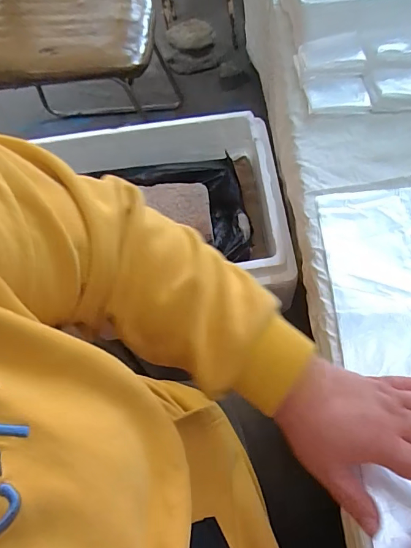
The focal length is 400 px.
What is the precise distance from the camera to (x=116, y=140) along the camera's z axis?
724mm

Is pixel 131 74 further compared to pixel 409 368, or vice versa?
pixel 131 74

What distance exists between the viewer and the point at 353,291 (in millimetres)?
404

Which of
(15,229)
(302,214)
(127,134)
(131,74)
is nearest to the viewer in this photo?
(15,229)

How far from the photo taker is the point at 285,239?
0.55 metres

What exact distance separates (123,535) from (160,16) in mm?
1721

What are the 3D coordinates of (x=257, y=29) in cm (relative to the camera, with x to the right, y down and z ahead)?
(18.6, -78.0, 136.9)

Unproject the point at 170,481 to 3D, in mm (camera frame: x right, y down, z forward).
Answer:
(-21, 141, 267)

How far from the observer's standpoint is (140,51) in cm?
107.1

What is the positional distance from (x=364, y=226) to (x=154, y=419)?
1.049ft

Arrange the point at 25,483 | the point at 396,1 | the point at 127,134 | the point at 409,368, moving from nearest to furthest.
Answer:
1. the point at 25,483
2. the point at 409,368
3. the point at 396,1
4. the point at 127,134

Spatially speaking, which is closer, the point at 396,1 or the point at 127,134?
the point at 396,1

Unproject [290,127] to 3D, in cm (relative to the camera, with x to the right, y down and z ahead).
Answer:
(12.2, -19.8, 56.3)

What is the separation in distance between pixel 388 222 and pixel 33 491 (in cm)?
42.2

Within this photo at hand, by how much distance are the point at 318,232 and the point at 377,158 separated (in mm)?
138

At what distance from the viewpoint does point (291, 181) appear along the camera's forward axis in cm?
53.9

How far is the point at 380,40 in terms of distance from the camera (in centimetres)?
55.2

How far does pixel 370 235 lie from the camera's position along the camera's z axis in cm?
44.1

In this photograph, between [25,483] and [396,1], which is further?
[396,1]

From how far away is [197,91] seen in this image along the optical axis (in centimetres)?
161.2

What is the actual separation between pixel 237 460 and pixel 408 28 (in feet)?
2.11

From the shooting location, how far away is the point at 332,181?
1.608 feet

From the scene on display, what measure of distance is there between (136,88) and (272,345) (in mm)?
1425
